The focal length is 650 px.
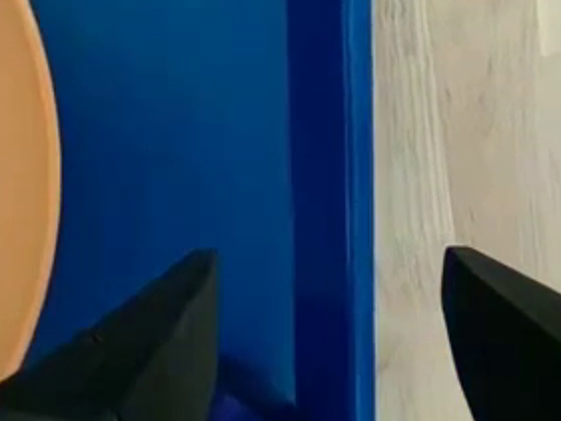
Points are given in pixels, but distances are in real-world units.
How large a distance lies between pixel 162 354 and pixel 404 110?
0.576ft

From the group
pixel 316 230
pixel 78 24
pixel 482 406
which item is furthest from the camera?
pixel 316 230

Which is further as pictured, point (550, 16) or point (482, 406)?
point (550, 16)

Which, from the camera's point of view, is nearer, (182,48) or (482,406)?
(482,406)

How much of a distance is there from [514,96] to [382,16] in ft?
0.206

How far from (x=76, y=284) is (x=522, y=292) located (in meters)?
0.148

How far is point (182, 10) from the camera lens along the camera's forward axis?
0.196m

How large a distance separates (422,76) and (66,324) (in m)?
0.145

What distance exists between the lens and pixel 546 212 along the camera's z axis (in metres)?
0.259

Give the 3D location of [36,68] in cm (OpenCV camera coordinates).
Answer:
(-6.1, -3.6, 16.0)

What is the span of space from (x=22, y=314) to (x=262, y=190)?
0.275ft

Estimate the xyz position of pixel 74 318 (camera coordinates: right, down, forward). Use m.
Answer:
(-0.064, 0.033, 0.203)

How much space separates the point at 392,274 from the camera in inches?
9.44

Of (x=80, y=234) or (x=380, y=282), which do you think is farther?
(x=380, y=282)

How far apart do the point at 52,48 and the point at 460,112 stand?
142 millimetres

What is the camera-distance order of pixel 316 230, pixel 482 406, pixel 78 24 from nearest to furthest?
pixel 482 406 → pixel 78 24 → pixel 316 230

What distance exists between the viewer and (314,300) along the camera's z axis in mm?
222

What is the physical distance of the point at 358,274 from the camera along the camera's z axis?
21.7 centimetres

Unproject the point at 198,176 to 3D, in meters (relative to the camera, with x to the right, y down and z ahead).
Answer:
(-0.026, -0.011, 0.207)

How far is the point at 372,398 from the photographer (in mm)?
242

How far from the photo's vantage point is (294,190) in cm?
21.8

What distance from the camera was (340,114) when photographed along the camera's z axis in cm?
20.6

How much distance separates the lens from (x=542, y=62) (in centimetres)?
24.5
